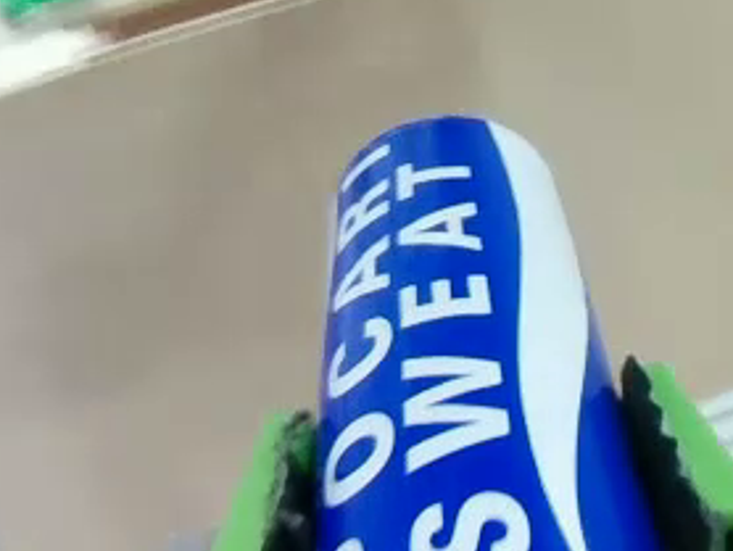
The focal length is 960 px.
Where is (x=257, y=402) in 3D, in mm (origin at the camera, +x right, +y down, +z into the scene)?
(-70, 80, 601)

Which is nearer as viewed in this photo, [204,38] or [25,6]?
[25,6]

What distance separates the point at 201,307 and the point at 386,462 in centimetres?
46.7

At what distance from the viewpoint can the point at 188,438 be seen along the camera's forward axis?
1.994ft

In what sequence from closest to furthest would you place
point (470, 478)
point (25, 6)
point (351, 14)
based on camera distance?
1. point (470, 478)
2. point (25, 6)
3. point (351, 14)

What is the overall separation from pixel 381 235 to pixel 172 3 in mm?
200

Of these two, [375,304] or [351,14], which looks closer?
[375,304]

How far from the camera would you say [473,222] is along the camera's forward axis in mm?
160

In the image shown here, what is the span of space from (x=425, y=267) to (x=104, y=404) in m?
0.49

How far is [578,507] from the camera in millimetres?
114

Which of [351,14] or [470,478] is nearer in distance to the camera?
[470,478]

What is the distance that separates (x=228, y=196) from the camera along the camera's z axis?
0.56 m

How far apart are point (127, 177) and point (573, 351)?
453mm

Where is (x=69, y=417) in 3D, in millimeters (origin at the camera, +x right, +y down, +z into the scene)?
(-194, 94, 601)

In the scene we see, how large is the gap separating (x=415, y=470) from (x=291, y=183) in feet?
1.46

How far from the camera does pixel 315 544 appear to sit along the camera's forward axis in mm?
129

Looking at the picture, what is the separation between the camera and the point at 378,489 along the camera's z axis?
0.399 ft

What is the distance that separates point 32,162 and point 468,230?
449 millimetres

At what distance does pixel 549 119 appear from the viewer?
0.55 m

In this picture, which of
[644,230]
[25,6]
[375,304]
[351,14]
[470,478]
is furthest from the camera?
[644,230]

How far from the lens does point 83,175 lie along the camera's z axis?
551mm

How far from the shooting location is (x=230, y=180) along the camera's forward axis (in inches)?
21.84

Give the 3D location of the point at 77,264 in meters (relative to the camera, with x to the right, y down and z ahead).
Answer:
(-0.177, -0.004, 0.569)
